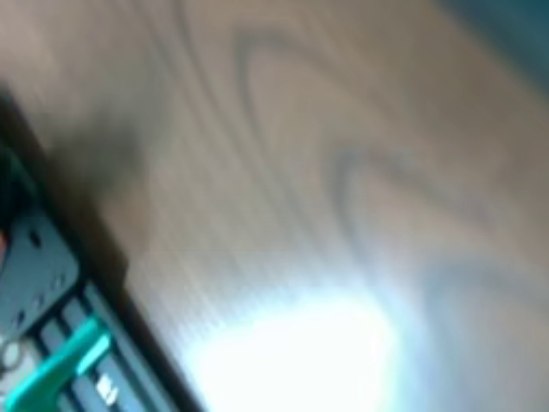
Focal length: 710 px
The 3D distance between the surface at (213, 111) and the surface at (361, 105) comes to 0.104 m.
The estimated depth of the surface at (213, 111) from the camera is 0.487 m.
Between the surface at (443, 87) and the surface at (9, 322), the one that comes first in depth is the surface at (443, 87).
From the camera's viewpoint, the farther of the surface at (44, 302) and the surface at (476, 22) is the surface at (44, 302).
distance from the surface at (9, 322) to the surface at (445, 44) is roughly 0.323 m
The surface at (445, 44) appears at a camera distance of 0.421 m.
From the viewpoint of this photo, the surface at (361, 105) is 0.437 m away.
